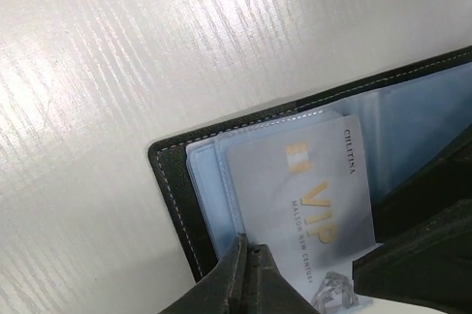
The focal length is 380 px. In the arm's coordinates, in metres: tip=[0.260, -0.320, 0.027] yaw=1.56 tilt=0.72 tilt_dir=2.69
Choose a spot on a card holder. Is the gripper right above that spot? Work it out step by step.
Card holder: at (414, 108)
Spot straight below the gripper: (246, 243)
Error right in the image ≈ 0.073 m
Error up in the image ≈ 0.056 m
Image right, in the arm's axes = (cos(yaw), sin(yaw)) = (cos(1.56), sin(1.56)) = (0.011, 1.000)
Image up, in the arm's axes = (-sin(yaw), cos(yaw)) = (-1.000, 0.011)
Move = error right * image right + error up * image up = 0.073 * (0.011, 1.000) + 0.056 * (-1.000, 0.011) = (-0.055, 0.074) m
Target = tip + move = (0.260, -0.320) + (-0.055, 0.074) = (0.205, -0.246) m
Distance to move = sqrt((-0.055)^2 + 0.074^2) = 0.092 m
Lined up (within 0.02 m)? 0.092 >= 0.02, so no
